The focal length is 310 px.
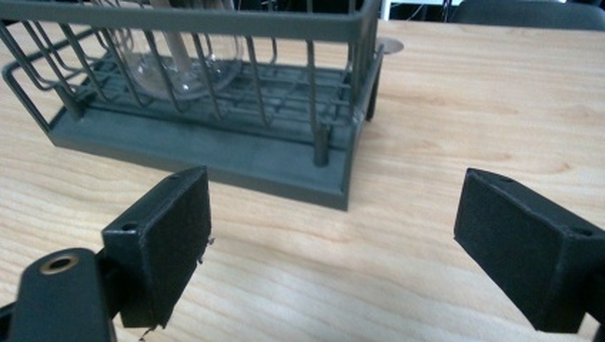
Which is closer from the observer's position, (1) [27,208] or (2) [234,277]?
(2) [234,277]

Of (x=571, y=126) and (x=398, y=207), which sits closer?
(x=398, y=207)

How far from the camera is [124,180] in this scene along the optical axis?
8.10 inches

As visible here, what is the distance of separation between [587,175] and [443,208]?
0.097 meters

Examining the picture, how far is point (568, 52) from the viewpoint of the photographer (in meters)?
0.311

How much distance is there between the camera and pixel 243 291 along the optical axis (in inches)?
5.78

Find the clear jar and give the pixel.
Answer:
(179,64)

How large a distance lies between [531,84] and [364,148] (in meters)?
0.174

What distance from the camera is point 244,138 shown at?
0.197 meters

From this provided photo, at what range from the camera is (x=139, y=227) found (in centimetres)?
6.2

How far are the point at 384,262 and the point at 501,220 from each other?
85 millimetres

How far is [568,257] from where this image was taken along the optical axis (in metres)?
0.061

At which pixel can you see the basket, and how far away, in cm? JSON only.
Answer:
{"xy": [214, 153], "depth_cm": 19.6}

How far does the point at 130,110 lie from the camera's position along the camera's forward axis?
22.3 centimetres

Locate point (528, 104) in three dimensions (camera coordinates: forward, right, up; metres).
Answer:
(0.247, 0.182, 0.053)

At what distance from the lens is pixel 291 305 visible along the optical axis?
5.55 inches

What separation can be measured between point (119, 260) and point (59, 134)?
221 millimetres

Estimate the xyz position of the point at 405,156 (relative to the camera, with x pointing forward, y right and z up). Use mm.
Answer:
(209, 70, 10)
